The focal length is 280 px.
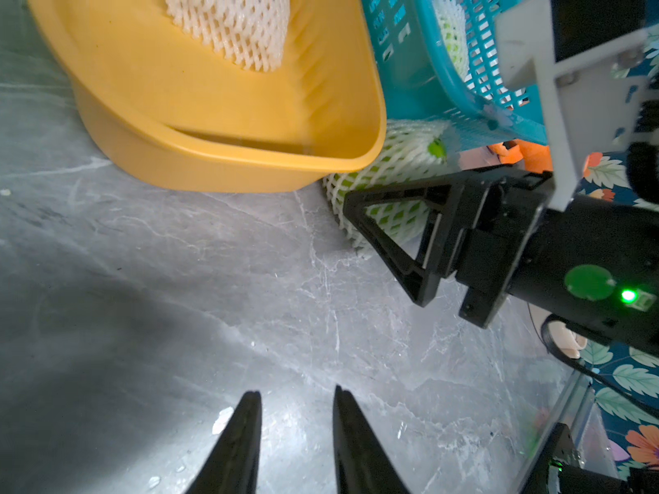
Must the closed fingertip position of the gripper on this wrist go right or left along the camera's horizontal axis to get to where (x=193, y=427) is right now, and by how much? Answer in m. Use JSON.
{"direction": "left", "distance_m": 0.057}

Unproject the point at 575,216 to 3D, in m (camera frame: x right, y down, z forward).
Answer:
(0.108, -0.013, 0.134)

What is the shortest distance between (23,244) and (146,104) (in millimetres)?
87

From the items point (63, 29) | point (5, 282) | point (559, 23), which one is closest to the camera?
point (63, 29)

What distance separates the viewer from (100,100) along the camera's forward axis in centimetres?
7.6

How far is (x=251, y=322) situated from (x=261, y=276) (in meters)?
0.027

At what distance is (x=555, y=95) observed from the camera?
12.6 centimetres

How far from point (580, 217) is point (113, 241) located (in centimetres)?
21.3

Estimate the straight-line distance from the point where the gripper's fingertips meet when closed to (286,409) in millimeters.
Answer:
81

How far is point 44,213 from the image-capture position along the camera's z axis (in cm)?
10.7

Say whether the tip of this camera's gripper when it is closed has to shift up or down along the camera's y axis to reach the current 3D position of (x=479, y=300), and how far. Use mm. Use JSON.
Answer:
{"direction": "up", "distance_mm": 25}

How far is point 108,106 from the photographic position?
7.7cm

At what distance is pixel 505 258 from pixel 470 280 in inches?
0.75

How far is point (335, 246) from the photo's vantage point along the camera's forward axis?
0.716 ft

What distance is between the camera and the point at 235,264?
161 millimetres

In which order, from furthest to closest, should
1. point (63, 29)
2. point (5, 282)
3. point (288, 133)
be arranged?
1. point (288, 133)
2. point (5, 282)
3. point (63, 29)

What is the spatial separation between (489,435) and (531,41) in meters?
0.335

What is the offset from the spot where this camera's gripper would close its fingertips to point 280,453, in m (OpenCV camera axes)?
(-0.019, 0.060, 0.061)

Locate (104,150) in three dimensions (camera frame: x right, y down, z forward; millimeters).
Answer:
(-102, -41, 115)

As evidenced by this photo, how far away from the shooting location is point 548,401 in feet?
1.449

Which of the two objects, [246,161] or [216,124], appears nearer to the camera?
[246,161]

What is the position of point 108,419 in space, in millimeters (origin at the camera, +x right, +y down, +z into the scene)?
(-95, 69, 108)

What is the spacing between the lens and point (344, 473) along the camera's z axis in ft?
0.237

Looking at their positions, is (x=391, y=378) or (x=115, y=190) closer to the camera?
(x=115, y=190)

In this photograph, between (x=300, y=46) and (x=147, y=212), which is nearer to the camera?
(x=147, y=212)

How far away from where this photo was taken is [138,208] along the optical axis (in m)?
0.132

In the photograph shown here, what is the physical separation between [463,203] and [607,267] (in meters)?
0.059
